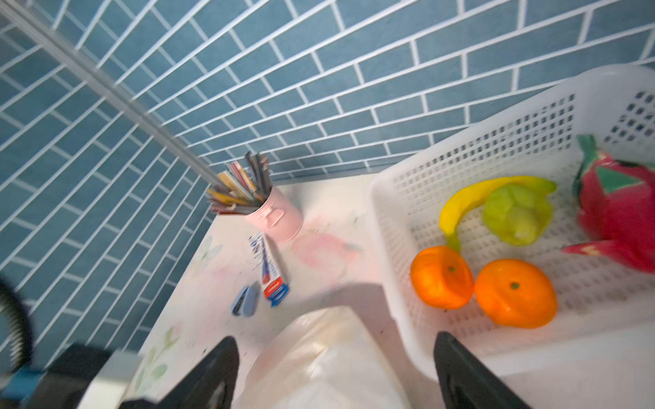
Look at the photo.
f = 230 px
How far away from the viewer does the banana seen at <468, 202> sit? I need it in mm. 358 millimetres.
Give me the difference in range between pixel <92, 268> and the green fruit seen at <514, 215>, the first being farther. I need it in mm. 277 millimetres.
Pixel <578, 125> and pixel <221, 25>: which is further from the camera? Pixel <221, 25>.
How much farther from the camera is pixel <277, 200> than pixel <549, 305>? I need it in mm. 253 millimetres.
Taking 800 millimetres as the threshold, is the white basket seen at <460, 159> beyond it from the camera? Yes or no? No.
At what distance from the camera does pixel <102, 319> appear? I need it in mm. 577 millimetres.
